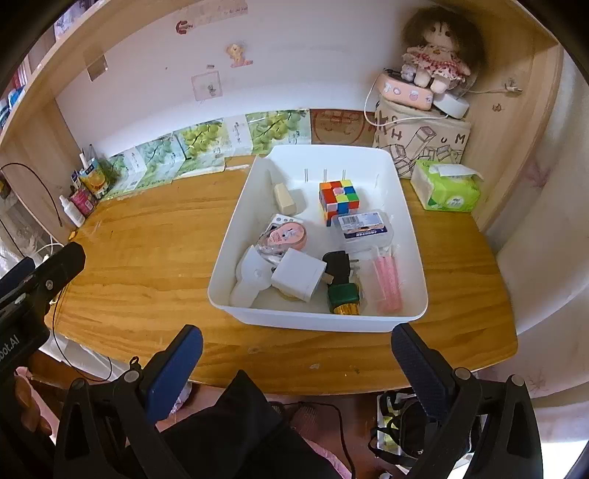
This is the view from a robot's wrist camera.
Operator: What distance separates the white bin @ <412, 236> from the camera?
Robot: 25.7cm
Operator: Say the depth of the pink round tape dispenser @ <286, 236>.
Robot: 32.3cm
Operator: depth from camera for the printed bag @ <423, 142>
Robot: 36.0cm
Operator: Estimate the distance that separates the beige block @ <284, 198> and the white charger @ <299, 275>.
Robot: 15.3cm
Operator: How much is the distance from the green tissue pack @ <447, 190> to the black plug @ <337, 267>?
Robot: 26.5cm
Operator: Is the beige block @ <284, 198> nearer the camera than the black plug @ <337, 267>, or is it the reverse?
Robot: the black plug
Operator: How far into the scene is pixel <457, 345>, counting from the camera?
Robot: 25.6cm
